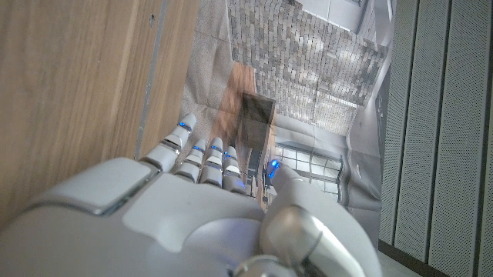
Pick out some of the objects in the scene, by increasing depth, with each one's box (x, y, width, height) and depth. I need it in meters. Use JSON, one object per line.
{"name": "gray perforated panel", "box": [394, 0, 55, 262], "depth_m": 1.175}
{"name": "gray perforated panel", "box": [379, 0, 39, 244], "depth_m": 1.364}

